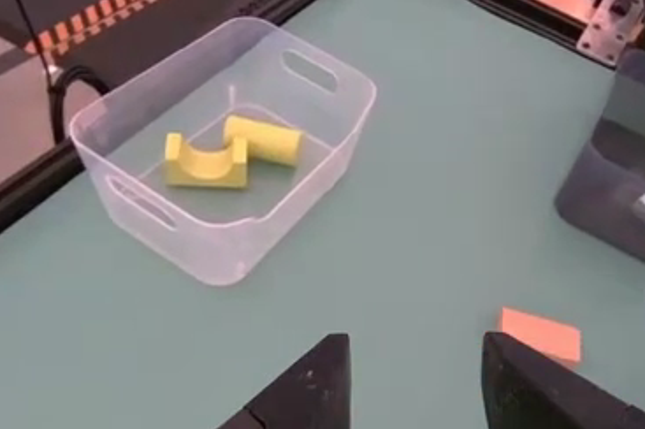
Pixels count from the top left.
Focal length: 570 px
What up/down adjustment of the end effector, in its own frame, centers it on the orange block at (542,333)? 13.9 centimetres down.
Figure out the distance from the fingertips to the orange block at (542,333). Approximately 33.3 centimetres.
